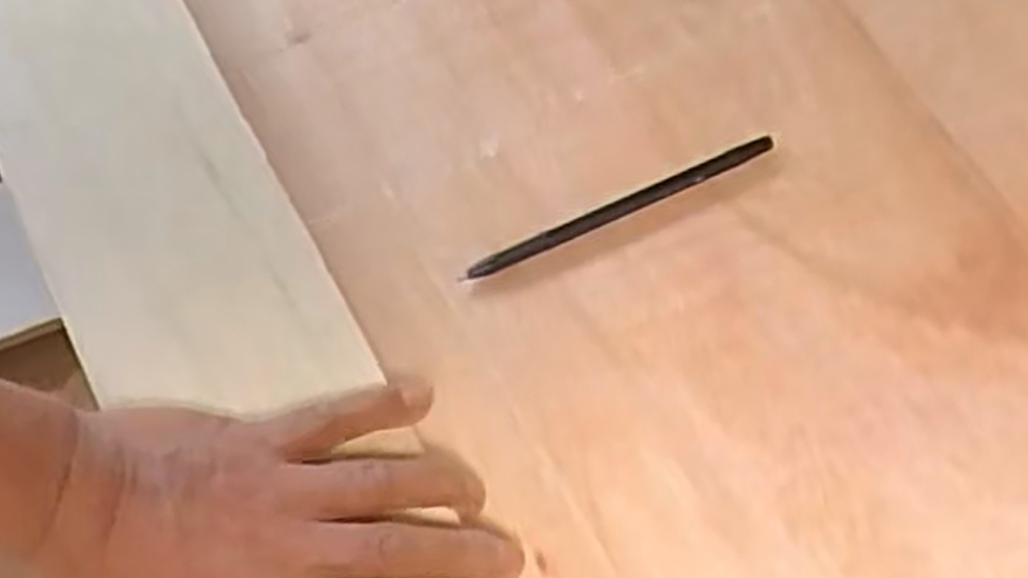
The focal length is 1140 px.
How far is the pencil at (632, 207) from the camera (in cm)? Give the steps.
Opposite edges: (465, 278), (772, 142)
Physical span across the view: about 13.3 cm
Span in the image = sqrt((772 - 465)^2 + (278 - 142)^2) = 336 px
Distance = focal length * physical span / span in the image = 1140 * 13.3 / 336 = 45.1 cm
